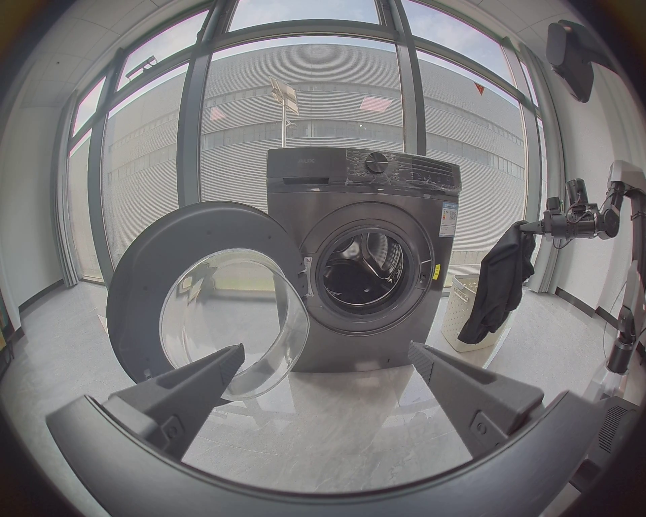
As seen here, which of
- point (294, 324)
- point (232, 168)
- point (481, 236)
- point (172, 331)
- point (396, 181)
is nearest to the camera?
point (172, 331)

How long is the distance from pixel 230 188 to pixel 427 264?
1212mm

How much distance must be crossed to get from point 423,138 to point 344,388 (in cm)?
138.2

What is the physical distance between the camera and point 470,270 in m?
1.265

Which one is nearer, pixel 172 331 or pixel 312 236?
pixel 172 331

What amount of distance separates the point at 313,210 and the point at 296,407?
696 mm

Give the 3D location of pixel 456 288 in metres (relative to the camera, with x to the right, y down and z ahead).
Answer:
(0.684, 0.153, 0.750)

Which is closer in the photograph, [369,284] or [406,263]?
[406,263]

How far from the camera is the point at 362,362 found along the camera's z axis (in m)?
0.653

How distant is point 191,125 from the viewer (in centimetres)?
82.9

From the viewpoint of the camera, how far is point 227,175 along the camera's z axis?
1029 mm

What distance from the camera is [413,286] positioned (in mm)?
555

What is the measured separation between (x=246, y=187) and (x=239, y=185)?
51mm

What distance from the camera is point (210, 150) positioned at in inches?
38.09

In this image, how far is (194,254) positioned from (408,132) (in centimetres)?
128.6

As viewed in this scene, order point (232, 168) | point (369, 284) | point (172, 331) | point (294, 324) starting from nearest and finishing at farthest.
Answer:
point (172, 331), point (294, 324), point (369, 284), point (232, 168)

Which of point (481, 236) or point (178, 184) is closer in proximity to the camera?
point (178, 184)

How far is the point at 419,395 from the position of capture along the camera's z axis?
53.8 cm

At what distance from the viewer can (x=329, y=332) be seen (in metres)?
0.597

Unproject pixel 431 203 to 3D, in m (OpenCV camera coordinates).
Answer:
(0.328, -0.164, 0.463)

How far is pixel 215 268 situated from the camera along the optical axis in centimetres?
27.3

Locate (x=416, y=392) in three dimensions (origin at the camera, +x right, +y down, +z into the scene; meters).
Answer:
(0.388, 0.553, 0.554)

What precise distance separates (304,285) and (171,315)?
33.4 centimetres
